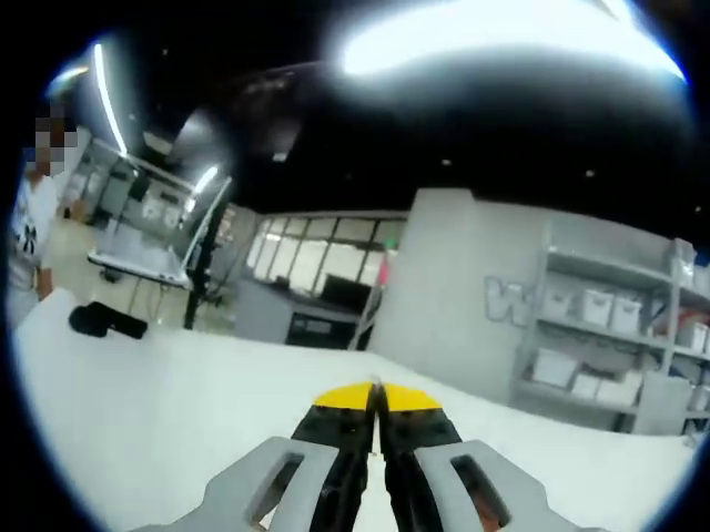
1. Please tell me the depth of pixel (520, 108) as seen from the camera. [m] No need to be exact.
Roughly 1.31 m.
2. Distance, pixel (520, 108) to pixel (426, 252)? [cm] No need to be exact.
Roughly 186 cm.
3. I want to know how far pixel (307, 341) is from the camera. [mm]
Roughly 2206 mm.
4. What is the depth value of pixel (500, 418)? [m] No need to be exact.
Roughly 0.54 m.
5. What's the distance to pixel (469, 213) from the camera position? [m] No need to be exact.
Roughly 2.47 m.
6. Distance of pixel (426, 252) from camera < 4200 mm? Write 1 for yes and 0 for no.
1
